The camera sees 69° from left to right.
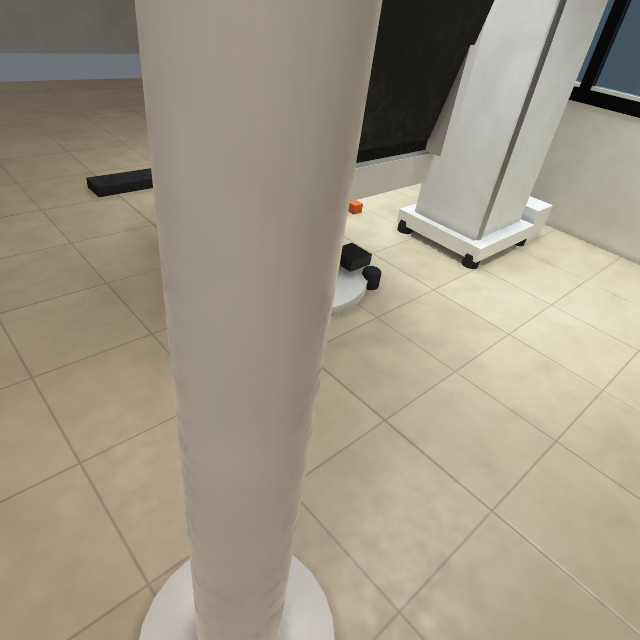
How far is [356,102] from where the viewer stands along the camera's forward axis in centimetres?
35.1

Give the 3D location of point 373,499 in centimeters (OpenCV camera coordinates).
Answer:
(16.4, 55.1, 143.7)

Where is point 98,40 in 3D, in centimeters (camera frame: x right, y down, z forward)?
(-304.0, -383.5, 642.0)

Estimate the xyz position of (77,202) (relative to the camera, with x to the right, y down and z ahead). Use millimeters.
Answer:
(-1452, -704, 2802)

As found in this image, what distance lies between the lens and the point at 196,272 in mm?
398

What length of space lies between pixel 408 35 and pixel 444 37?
194 millimetres

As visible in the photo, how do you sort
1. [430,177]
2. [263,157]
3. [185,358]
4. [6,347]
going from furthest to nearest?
[430,177] → [6,347] → [185,358] → [263,157]

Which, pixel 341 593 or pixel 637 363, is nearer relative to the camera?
pixel 341 593

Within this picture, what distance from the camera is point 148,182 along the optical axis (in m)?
3.056

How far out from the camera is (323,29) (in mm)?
297

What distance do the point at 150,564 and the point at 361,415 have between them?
0.821 metres

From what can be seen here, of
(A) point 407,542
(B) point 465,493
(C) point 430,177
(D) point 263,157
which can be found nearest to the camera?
(D) point 263,157

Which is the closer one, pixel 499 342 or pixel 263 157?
pixel 263 157

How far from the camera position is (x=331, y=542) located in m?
1.313

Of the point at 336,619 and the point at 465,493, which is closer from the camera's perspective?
the point at 336,619

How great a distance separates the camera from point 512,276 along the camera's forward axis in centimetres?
269.7

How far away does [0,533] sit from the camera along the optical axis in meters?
1.228

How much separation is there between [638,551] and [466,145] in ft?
6.543

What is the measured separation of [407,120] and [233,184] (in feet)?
5.263

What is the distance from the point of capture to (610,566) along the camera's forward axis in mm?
1353

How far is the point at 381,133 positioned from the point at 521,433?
121.7 cm

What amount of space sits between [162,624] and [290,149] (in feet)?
3.666

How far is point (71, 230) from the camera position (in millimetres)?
2529
